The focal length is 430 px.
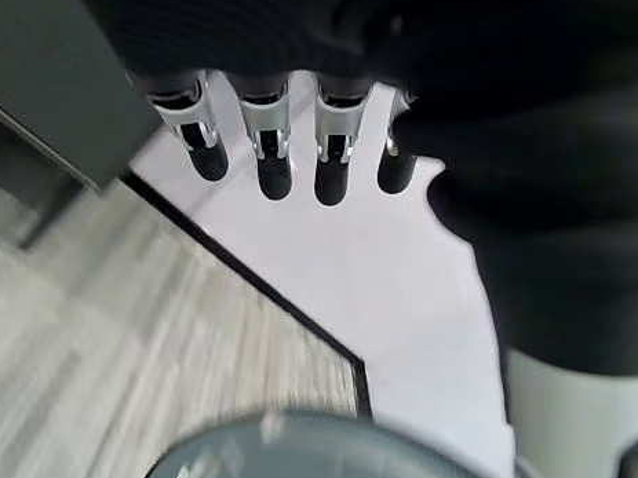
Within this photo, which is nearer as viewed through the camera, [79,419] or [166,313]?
[79,419]

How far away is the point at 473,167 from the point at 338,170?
11.4 centimetres

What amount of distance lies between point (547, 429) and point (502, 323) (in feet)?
0.079

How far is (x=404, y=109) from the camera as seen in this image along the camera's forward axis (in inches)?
2.92

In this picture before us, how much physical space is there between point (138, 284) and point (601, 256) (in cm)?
93.1

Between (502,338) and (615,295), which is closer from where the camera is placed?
(615,295)

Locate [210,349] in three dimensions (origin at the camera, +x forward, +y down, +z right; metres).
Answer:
(0.949, 0.246, -0.242)

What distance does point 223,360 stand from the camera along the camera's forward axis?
3.170 ft

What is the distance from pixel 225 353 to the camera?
38.60 inches

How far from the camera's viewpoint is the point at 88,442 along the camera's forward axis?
0.638 m

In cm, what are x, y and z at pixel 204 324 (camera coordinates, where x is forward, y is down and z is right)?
(97.5, 19.6, -26.1)

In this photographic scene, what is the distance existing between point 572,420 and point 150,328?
34.65 inches

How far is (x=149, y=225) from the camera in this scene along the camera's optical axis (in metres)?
0.999

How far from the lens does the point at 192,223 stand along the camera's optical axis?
3.697 feet

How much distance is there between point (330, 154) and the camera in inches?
6.40

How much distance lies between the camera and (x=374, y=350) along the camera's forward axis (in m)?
1.399

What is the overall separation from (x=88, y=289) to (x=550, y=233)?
0.863 meters

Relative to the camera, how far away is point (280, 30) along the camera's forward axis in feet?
0.230

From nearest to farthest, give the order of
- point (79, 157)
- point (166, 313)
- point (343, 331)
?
point (79, 157) < point (166, 313) < point (343, 331)

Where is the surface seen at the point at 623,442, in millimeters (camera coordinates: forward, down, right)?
(74, 35, 52)

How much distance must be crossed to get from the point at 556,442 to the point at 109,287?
871 mm

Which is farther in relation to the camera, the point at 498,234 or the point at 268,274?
the point at 268,274

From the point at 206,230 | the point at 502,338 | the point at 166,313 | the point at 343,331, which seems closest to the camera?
the point at 502,338
